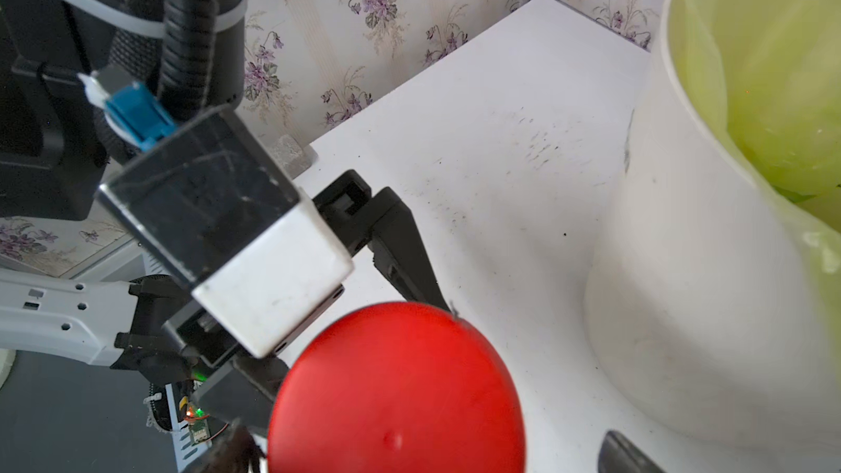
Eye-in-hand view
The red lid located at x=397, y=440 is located 0.009 m from the end effector's fingertips.
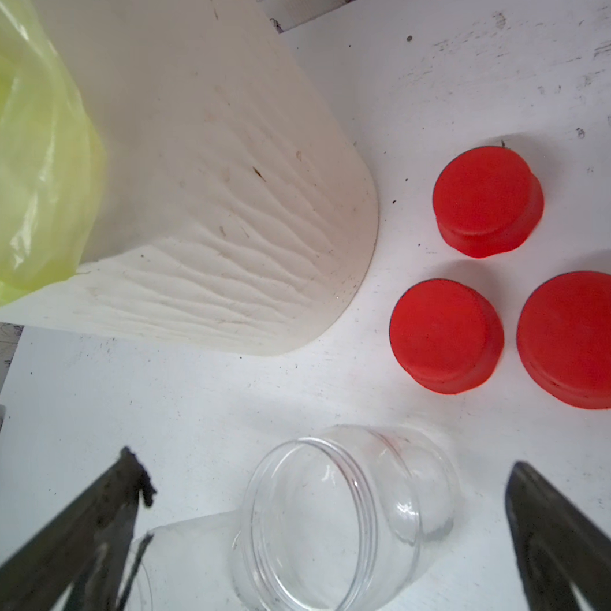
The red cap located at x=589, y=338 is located 0.181 m from the end effector's fingertips.
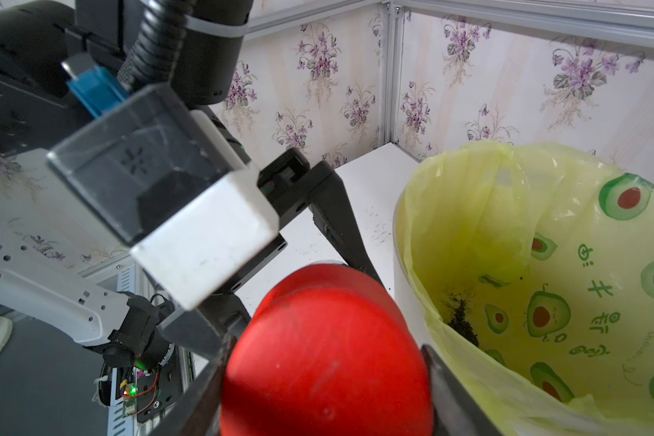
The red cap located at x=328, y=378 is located 0.029 m from the end effector's fingertips.
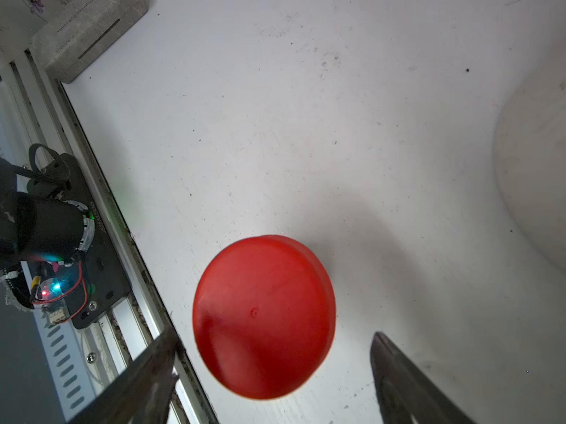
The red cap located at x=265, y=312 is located 0.013 m from the end effector's fingertips.
